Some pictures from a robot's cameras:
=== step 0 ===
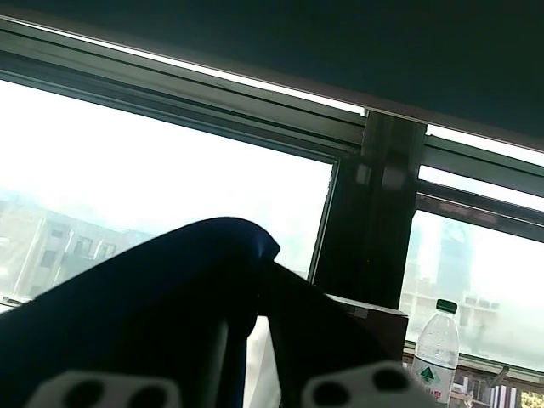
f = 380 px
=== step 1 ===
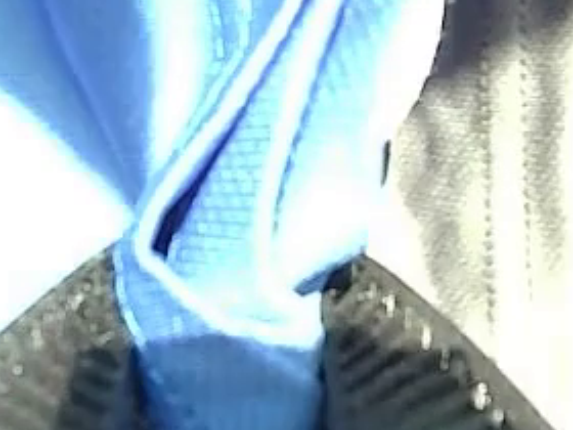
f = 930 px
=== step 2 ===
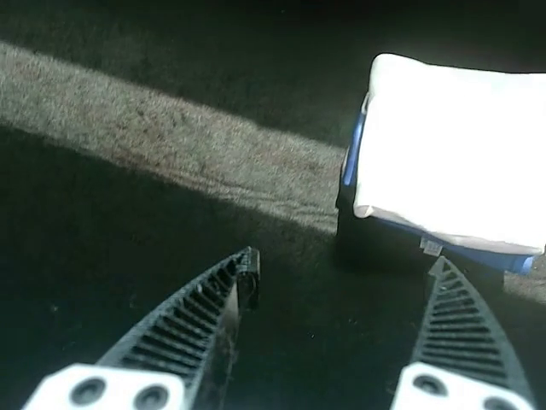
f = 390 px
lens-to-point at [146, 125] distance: 0.349 m.
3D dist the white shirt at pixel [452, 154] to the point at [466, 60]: 0.163 m.
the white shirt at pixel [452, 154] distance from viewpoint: 0.299 m.
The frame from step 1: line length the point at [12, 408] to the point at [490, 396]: 0.049 m.
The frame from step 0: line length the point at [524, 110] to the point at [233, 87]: 0.531 m.
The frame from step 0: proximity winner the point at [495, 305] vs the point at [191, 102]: The point at [191, 102].
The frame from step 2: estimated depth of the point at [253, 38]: 0.376 m.
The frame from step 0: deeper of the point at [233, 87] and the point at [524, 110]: The point at [233, 87].
